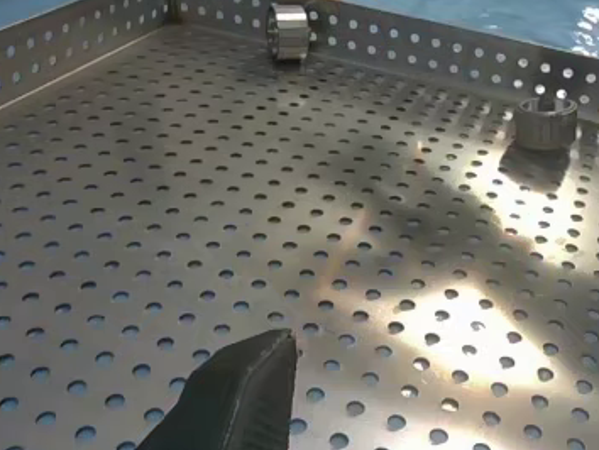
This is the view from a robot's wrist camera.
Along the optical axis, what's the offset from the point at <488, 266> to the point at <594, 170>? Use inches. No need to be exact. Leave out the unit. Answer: 3
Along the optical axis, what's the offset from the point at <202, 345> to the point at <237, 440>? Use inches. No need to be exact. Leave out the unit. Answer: -7
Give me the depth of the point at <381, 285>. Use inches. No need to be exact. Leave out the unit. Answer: 11
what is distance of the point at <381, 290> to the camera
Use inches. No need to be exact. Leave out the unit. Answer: 11
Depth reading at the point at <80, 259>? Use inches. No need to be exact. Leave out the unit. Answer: 11
